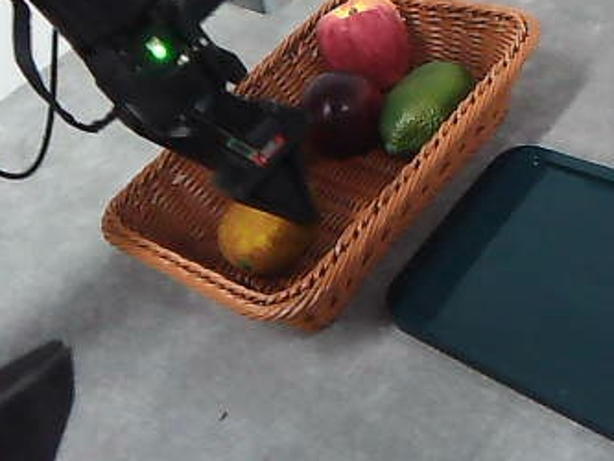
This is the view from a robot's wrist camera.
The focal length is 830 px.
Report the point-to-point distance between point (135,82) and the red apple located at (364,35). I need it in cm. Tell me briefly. I'd say 21.7 centimeters.
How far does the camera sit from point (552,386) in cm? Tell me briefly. 43.7 centimeters or so.
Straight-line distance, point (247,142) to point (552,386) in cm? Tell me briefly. They're about 21.0 centimeters apart.
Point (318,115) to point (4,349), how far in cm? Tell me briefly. Best guess: 27.0 centimeters.
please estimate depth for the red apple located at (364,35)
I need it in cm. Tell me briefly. Depth: 59.7 centimeters.
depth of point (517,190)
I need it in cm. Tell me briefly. 53.8 centimeters, roughly.
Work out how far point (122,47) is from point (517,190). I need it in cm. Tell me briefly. Approximately 26.6 centimeters.
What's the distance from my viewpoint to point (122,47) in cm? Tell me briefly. That's 42.9 centimeters.
